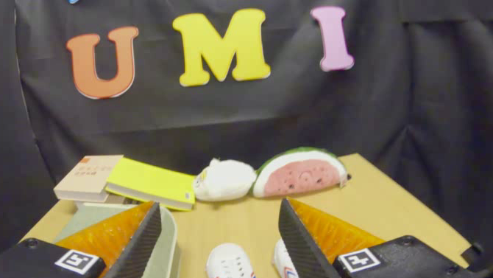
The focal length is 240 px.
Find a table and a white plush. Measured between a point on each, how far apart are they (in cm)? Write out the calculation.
Table: pixel (391, 203), depth ≈ 46.9 cm
White plush: pixel (224, 179), depth ≈ 62.5 cm
Difference across the image ≈ 46.5 cm
Depth difference = 62.5 - 46.9 = 15.6 cm
Straight-line distance = √(difference across the image² + depth difference²) = √(46.5² + 15.6²) = 49.0 cm
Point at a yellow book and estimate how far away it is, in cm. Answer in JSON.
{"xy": [152, 183], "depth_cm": 61.8}
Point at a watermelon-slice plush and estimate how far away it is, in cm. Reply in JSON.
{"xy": [302, 175], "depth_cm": 61.3}
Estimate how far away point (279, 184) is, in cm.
62.4
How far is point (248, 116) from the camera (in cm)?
86.8
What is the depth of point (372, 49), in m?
0.85
